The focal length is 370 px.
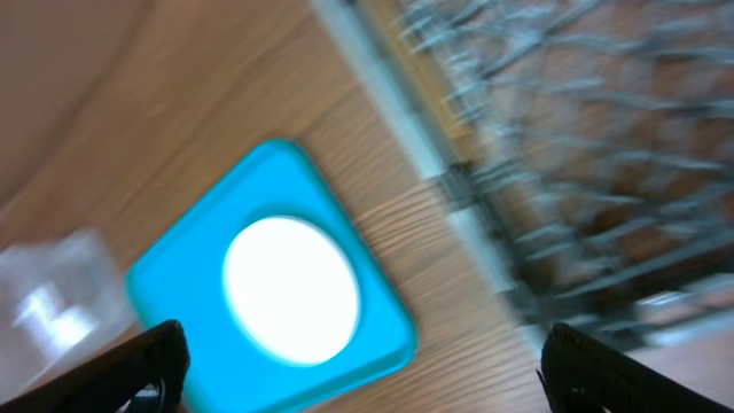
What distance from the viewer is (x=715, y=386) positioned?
307 millimetres

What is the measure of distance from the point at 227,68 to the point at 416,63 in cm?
24.5

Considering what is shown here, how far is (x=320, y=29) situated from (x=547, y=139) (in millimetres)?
251

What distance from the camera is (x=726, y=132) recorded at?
0.891 feet

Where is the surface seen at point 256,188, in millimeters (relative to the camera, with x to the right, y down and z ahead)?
(-134, -20, 464)

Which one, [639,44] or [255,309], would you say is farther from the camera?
[255,309]

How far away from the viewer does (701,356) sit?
0.31 meters

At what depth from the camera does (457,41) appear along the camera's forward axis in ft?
1.07

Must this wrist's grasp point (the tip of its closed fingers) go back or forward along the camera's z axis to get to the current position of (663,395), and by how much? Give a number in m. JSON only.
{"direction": "back", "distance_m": 0.035}

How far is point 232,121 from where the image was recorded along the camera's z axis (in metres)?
0.46

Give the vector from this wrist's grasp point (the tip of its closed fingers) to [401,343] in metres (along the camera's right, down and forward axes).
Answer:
(0.044, 0.124, 0.330)

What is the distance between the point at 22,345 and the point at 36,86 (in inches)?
19.95

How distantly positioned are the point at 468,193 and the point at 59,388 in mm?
252

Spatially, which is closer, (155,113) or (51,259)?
(155,113)

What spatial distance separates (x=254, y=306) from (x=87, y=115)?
15.89 inches

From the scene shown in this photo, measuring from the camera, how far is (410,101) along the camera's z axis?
28.6cm

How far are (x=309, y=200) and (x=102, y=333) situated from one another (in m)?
0.55

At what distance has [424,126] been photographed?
0.28 metres

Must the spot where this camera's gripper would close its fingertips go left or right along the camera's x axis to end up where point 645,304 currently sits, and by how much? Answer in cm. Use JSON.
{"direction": "right", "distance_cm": 20.2}

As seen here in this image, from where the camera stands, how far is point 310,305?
1.518 feet

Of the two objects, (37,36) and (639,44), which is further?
(37,36)

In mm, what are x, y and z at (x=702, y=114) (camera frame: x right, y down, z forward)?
(251, -67, 273)

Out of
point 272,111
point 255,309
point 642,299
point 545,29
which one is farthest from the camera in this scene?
point 255,309

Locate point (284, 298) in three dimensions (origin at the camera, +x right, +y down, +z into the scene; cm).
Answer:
(-10.2, 12.1, 48.0)

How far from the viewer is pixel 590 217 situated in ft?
1.04

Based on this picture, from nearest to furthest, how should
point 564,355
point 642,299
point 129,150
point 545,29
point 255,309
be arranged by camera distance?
point 564,355, point 642,299, point 545,29, point 255,309, point 129,150

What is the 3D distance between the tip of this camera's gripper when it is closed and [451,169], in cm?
20.0
